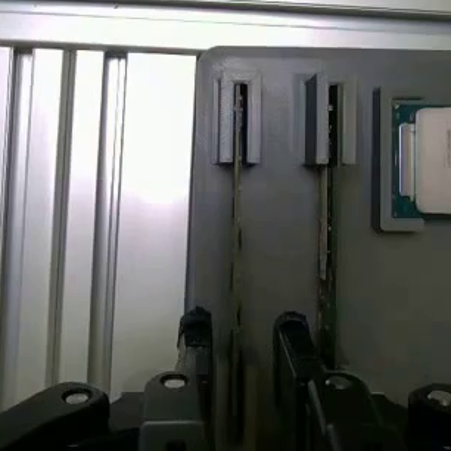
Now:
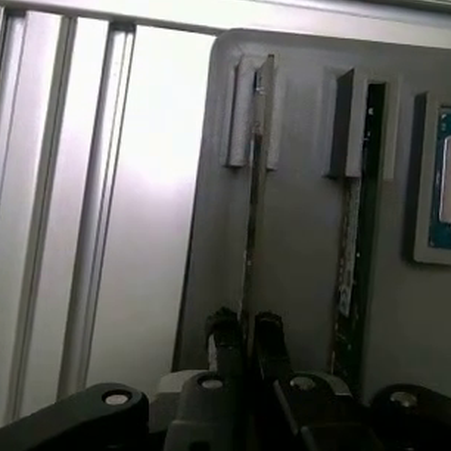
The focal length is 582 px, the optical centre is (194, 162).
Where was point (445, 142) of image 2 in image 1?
[400, 128]
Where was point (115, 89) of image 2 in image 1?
[114, 108]
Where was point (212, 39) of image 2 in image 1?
[194, 58]
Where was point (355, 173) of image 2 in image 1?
[324, 160]
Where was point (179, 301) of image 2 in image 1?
[185, 284]
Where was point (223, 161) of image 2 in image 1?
[214, 160]
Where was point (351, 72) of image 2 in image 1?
[315, 77]
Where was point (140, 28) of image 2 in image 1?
[131, 55]
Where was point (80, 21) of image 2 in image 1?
[79, 53]
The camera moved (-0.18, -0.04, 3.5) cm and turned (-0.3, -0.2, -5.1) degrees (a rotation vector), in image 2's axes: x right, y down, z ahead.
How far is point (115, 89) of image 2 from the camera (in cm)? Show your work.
Match in image 1: (114, 108)
Lens distortion: small
With the camera's turn undone = (114, 108) rotated by (0.3, 0.2, 5.1) degrees = (121, 98)
Shift in y = 98 - 89 = 9 px, too small to triangulate
Estimated depth ≈ 21.2 cm
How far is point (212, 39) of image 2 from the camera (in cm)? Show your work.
Match in image 1: (194, 58)
Lens distortion: small
With the camera's turn undone = (194, 58) rotated by (0.3, 0.2, 5.1) degrees = (205, 55)
Shift in y = 55 - 39 = 16 px
Pixels from centre = 55 - 162 = -107 px
Depth = (focal length * move down - pixels from centre * move ahead) / shift = (582 * (-0.04) - (-107) * 3.5) / 16 = (-23.28 - (-374.5)) / 16 = 351.22 / 16 = 22.0 cm
